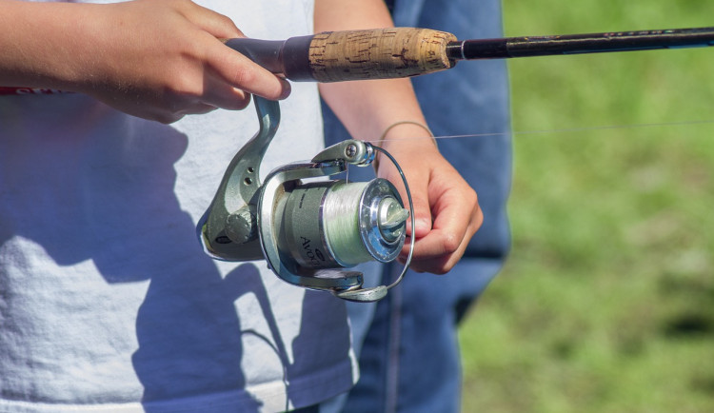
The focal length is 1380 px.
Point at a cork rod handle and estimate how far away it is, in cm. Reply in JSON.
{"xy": [379, 54], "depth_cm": 78.0}
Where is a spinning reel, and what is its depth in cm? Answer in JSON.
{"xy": [307, 216], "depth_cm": 79.5}
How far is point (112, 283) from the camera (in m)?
0.837
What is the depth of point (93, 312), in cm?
83.7
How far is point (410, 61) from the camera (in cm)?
76.8
